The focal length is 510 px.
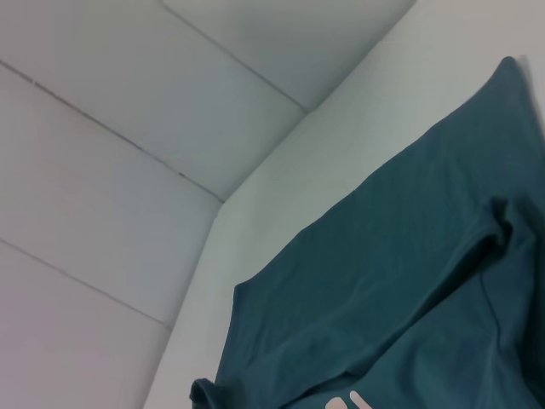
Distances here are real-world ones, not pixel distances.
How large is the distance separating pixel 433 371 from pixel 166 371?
0.714 metres

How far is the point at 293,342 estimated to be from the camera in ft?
1.957

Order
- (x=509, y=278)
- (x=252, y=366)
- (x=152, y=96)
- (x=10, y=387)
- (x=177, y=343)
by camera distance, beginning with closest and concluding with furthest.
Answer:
1. (x=509, y=278)
2. (x=252, y=366)
3. (x=10, y=387)
4. (x=177, y=343)
5. (x=152, y=96)

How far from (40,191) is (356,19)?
71.5cm

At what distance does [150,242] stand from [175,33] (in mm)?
452

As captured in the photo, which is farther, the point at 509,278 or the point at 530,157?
the point at 530,157

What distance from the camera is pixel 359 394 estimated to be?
0.410 m

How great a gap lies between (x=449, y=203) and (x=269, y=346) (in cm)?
29.5

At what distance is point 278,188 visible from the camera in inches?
39.14

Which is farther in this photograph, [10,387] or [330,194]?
[10,387]

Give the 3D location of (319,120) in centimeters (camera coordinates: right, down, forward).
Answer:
(8.2, -16.9, 101.0)

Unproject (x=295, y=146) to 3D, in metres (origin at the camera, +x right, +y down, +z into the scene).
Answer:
(0.035, -0.122, 1.056)

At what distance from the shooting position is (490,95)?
523 millimetres

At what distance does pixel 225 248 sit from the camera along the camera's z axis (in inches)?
42.56

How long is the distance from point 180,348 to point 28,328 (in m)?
0.273

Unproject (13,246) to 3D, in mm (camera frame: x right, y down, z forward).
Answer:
(-500, 76, 985)

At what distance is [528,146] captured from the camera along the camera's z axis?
1.411ft

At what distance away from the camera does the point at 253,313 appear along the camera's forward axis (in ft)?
2.449

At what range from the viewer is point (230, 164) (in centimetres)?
124.7

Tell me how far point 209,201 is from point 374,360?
950 millimetres

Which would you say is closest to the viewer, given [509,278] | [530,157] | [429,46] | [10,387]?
[509,278]

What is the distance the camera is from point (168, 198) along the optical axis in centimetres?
124.9

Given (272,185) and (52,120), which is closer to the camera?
(272,185)
